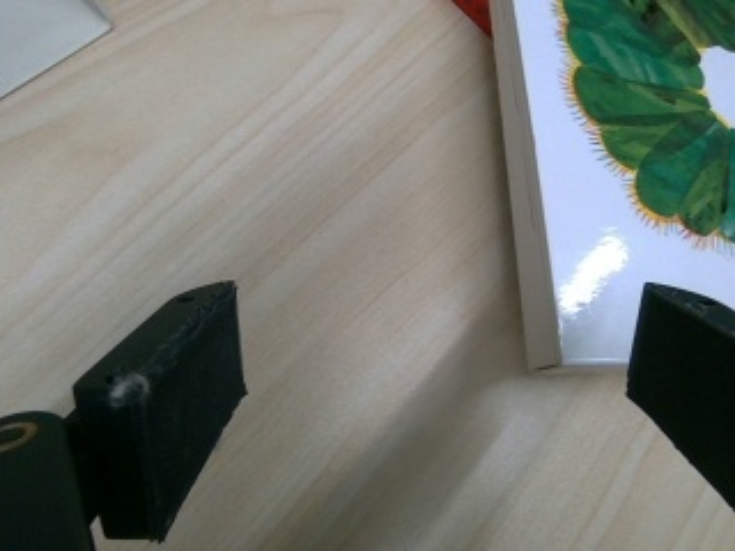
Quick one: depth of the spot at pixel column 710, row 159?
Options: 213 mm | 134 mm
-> 134 mm
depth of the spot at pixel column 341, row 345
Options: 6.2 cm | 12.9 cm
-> 12.9 cm
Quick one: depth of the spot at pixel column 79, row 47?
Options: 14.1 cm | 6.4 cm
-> 14.1 cm
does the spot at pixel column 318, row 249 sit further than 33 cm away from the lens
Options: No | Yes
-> No
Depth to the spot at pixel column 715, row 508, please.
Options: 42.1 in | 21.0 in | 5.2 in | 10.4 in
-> 5.2 in
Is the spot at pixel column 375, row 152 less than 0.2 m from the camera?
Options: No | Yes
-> Yes
